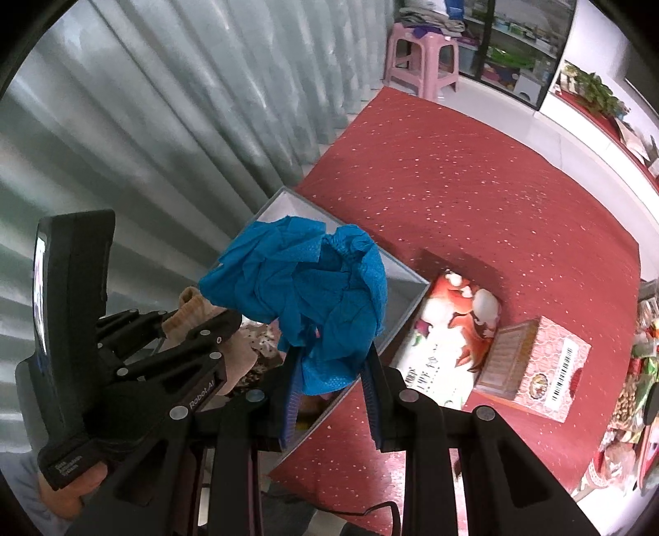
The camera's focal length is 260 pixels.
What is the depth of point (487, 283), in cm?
31.5
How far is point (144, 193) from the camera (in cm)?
46.9
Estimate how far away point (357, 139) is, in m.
0.413
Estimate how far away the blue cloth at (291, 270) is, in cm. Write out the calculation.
Physical size ≈ 7.9 cm
Endpoints: (247, 227), (369, 346)
Apparent size = √((369 − 247)² + (346 − 227)²) = 170 px
Distance from the camera = focal length × physical size / apparent size = 260 × 7.9 / 170 = 12.1 cm
